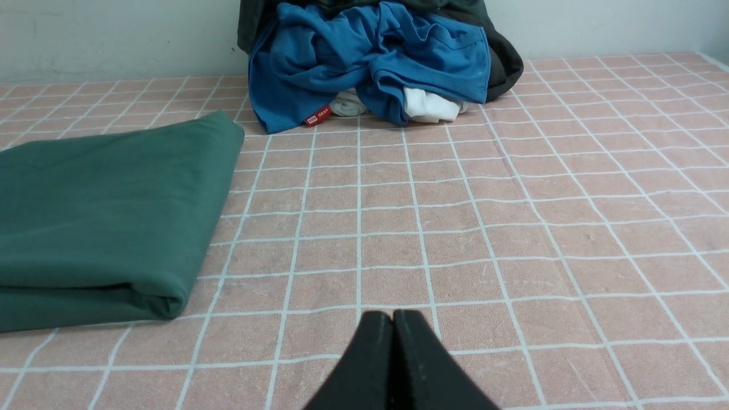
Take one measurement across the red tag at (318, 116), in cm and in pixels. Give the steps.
Physical size ~ 3.1 cm
Opposite edges: (307, 124), (329, 109)
Size in pixels = sqrt((329 - 307)**2 + (124 - 109)**2) = 27 px
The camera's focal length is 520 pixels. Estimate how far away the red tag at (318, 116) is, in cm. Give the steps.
Depth = focal length * physical size / size in pixels = 520 * 3.1 / 27 = 59.7 cm
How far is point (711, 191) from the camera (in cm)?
44.2
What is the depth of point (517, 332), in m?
0.32
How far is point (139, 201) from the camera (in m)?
0.38
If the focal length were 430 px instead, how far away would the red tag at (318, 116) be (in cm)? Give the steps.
Depth = focal length * physical size / size in pixels = 430 * 3.1 / 27 = 49.4 cm
